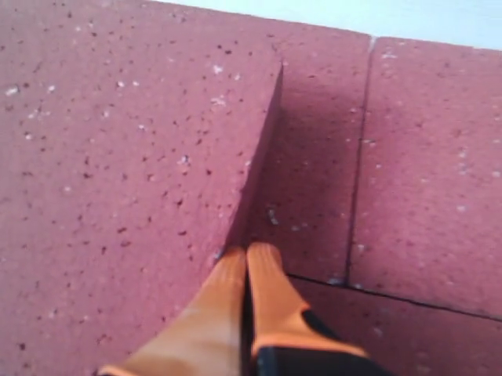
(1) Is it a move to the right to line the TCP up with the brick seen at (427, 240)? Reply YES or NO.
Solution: YES
